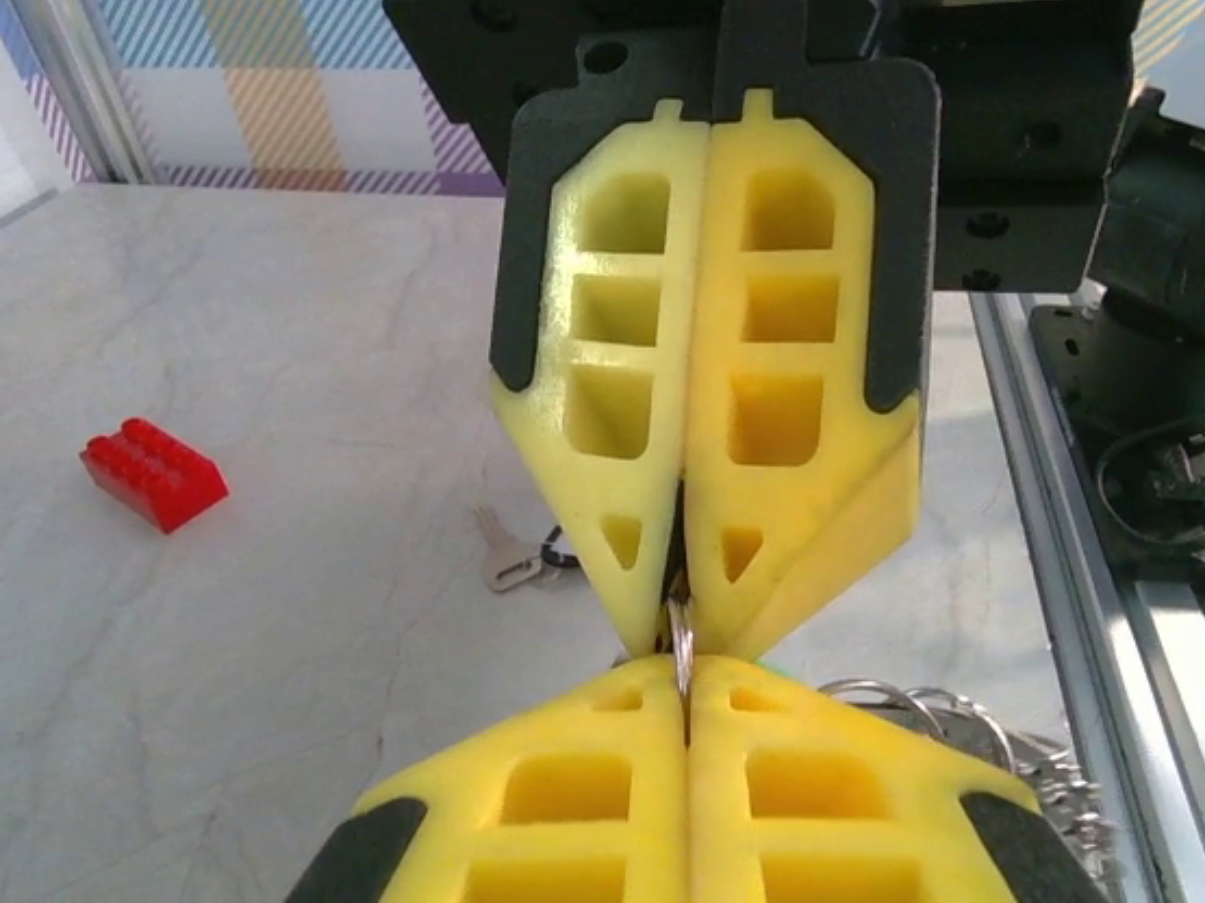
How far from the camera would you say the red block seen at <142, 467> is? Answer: Approximately 38.1 centimetres
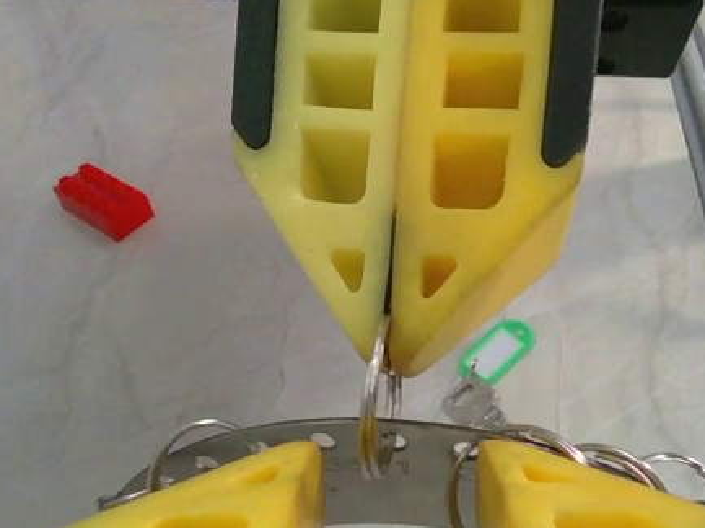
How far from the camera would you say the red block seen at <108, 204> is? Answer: Approximately 41.6 centimetres
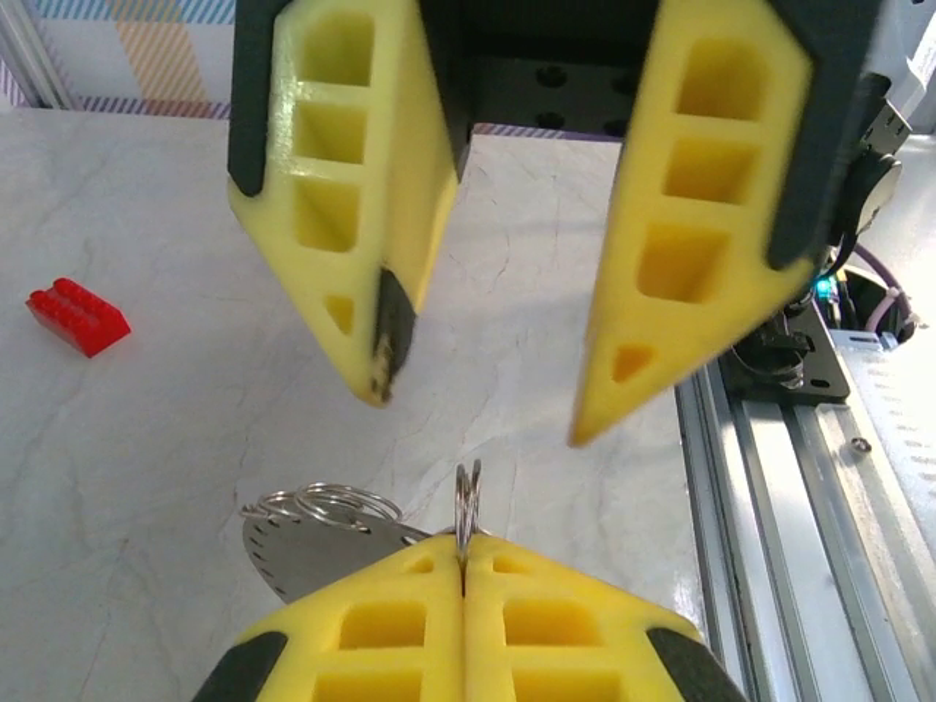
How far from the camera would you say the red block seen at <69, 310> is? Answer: Approximately 37.2 centimetres
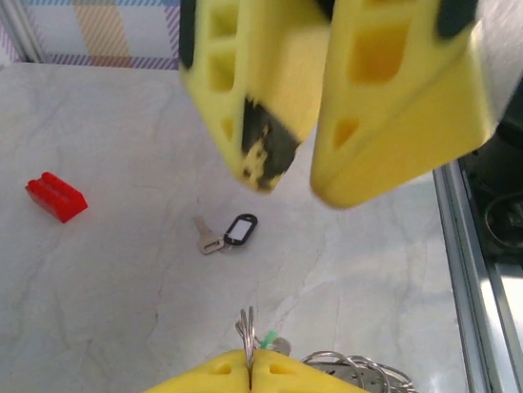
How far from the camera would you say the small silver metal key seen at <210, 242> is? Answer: Approximately 35.6 centimetres
